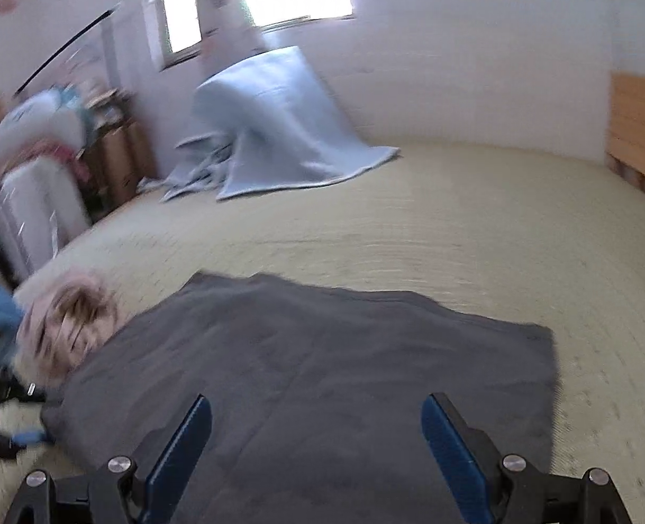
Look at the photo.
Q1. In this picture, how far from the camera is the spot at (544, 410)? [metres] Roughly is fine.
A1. 0.22

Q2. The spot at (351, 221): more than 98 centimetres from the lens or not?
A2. no

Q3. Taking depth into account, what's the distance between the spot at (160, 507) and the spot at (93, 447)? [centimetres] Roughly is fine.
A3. 30

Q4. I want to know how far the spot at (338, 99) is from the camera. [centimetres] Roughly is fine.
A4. 120

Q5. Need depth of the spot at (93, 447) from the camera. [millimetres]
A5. 235

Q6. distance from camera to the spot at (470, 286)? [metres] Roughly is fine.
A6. 0.39

